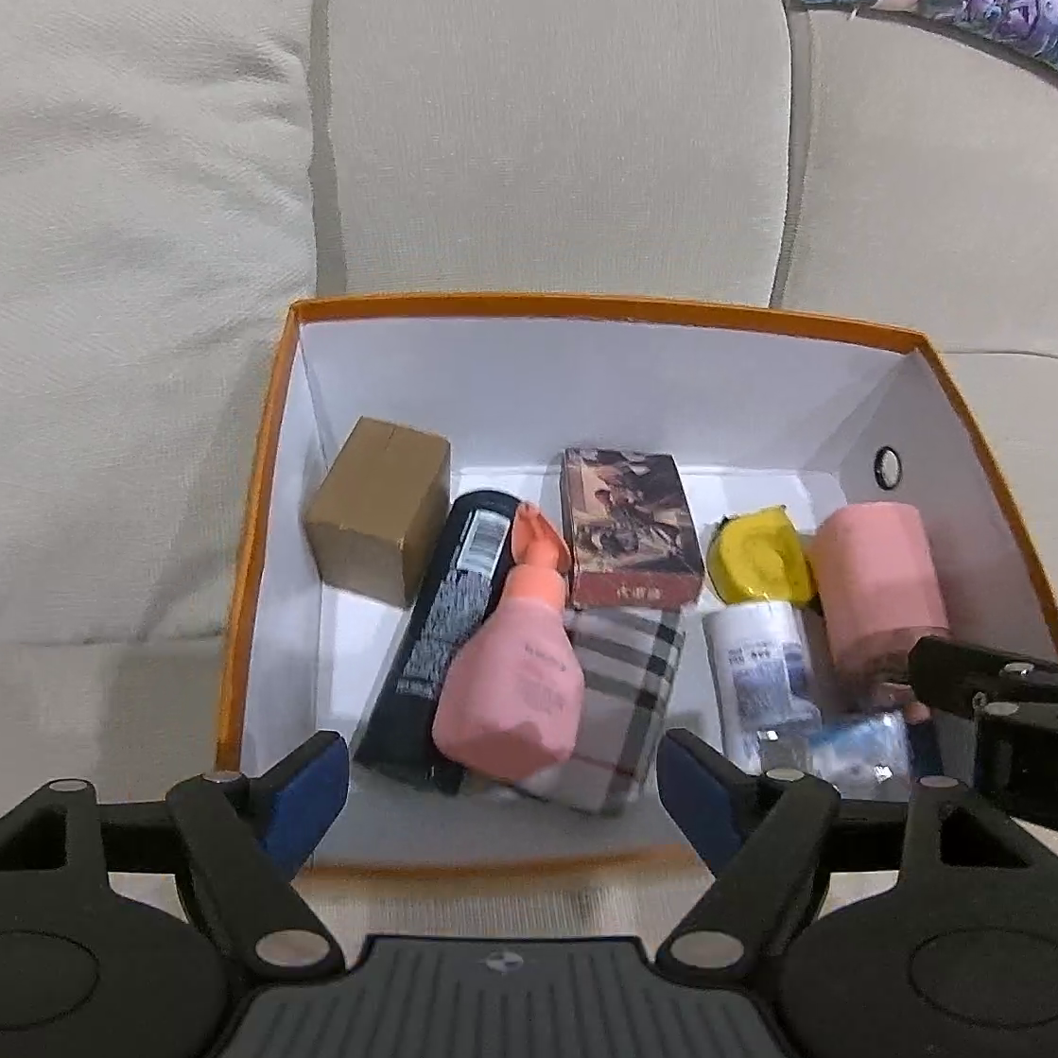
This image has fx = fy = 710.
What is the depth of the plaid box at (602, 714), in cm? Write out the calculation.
Actual span: about 8.8 cm
Edge pixels: (574, 809), (634, 608)
Apparent span = sqrt((634 - 574)^2 + (809 - 608)^2) = 210 px
Distance = focal length * actual span / apparent span = 710 * 8.8 / 210 = 29.8 cm
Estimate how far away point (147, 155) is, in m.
0.254
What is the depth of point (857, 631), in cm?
28.1
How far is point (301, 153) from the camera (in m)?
0.304
